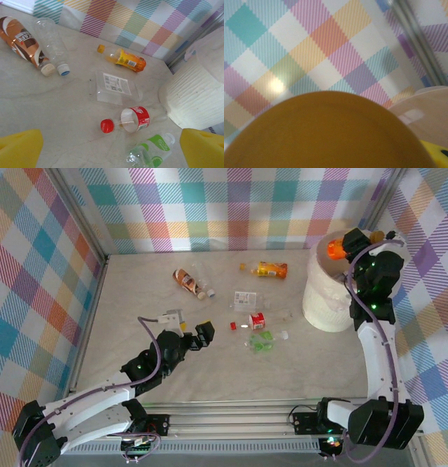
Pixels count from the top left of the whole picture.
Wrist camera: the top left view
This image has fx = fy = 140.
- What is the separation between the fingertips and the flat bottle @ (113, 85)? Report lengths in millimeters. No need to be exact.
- approximately 290 millimetres
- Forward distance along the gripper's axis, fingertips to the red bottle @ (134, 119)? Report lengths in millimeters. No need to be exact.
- approximately 193 millimetres
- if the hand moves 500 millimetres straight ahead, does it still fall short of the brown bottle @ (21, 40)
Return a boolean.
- false
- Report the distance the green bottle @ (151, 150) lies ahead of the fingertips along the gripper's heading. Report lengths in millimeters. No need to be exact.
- approximately 133 millimetres
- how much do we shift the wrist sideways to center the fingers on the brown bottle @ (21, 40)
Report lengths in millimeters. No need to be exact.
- left: 207 millimetres
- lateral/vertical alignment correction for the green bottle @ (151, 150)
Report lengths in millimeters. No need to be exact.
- right: 88 millimetres, down: 184 millimetres
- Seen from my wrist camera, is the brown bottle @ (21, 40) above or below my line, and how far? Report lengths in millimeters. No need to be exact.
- up: 26 millimetres
